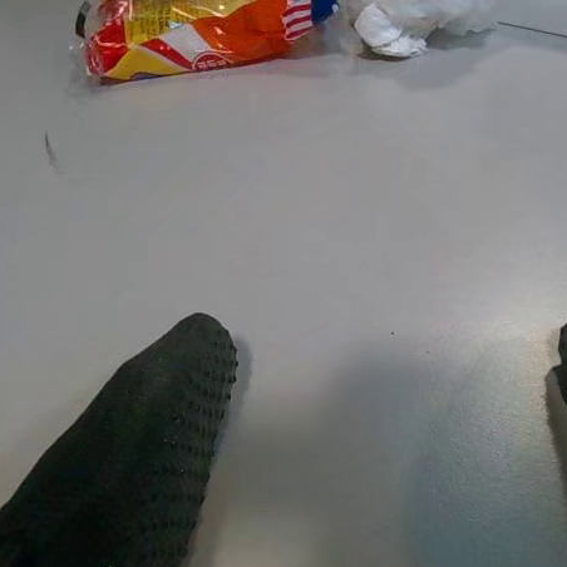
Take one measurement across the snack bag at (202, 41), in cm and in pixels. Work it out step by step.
True size ≈ 9.4 cm
Edges: (82, 41), (296, 41)
Size in the image = 296 - 82 = 214 px
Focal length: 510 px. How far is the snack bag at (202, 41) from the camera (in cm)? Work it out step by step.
Depth = focal length * true size / size in the image = 510 * 9.4 / 214 = 22.4 cm
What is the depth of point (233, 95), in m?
0.196
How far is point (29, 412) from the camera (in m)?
0.104
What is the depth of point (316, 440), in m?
0.098
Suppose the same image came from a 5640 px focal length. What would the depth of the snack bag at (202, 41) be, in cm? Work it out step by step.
Depth = focal length * true size / size in the image = 5640 * 9.4 / 214 = 247.7 cm
